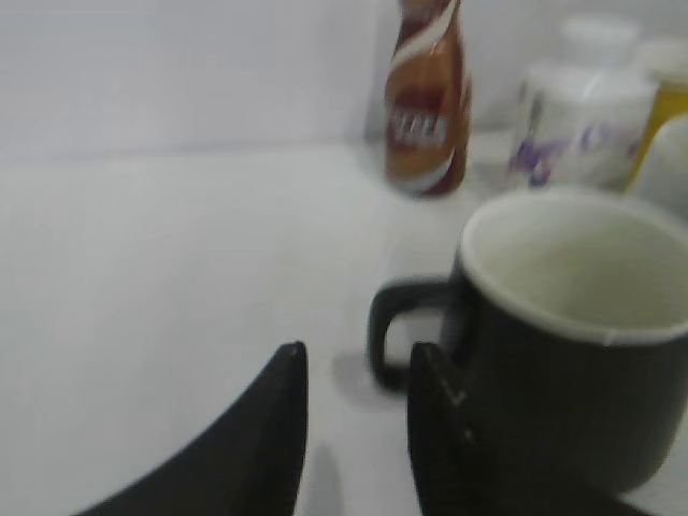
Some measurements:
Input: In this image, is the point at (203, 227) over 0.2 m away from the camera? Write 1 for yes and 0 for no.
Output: 1
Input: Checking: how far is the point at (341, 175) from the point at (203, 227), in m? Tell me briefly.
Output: approx 0.110 m
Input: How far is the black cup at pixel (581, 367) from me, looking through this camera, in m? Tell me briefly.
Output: About 0.149 m from the camera.
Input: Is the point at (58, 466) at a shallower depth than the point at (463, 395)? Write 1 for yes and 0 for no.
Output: 0
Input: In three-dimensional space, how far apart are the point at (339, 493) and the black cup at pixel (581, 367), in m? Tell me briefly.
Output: My estimate is 0.099 m.
